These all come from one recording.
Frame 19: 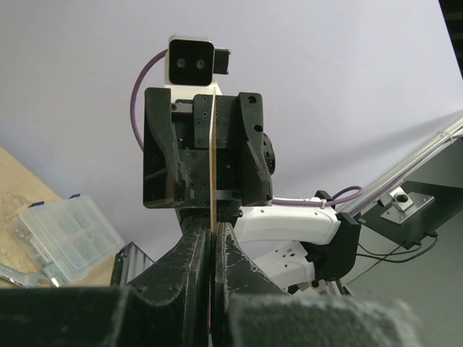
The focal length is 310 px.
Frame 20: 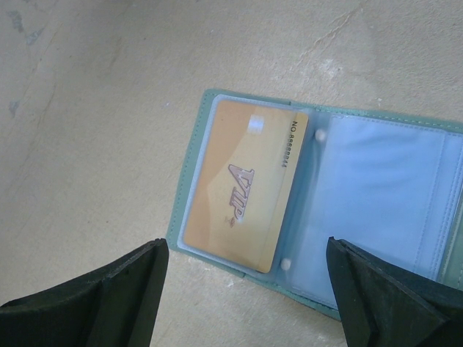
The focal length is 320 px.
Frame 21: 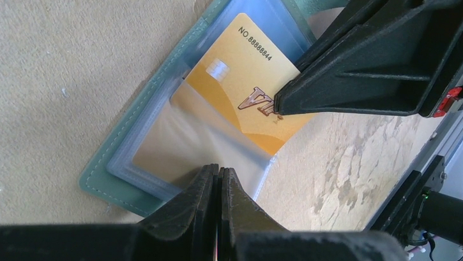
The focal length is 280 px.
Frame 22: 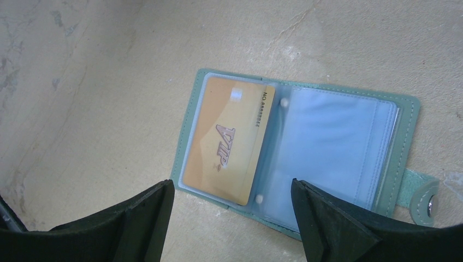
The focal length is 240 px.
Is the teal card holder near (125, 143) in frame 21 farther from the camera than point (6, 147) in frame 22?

No.

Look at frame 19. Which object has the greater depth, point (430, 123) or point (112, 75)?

Point (430, 123).

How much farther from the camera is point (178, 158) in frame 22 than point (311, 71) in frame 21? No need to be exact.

6 centimetres.

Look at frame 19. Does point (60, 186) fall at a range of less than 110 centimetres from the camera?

Yes.

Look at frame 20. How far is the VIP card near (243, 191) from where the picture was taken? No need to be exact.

17 centimetres.

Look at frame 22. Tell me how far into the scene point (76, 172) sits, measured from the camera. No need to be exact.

26 centimetres.

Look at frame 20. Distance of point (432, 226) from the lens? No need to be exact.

13 centimetres.

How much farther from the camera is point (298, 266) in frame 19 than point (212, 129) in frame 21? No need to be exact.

33 centimetres.

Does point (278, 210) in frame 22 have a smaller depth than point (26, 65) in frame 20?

Yes.

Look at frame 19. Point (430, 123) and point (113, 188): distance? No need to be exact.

82 centimetres.

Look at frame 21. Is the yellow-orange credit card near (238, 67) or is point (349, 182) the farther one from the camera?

Point (349, 182).

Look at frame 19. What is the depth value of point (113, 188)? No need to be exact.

72 centimetres.

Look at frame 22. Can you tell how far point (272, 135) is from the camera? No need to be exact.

17 centimetres.

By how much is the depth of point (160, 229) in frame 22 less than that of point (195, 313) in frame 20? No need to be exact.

6 centimetres.

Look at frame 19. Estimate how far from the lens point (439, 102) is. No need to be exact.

81 centimetres.

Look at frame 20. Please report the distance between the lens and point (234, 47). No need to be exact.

21 centimetres.

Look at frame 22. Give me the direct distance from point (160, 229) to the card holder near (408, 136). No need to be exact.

16 centimetres.

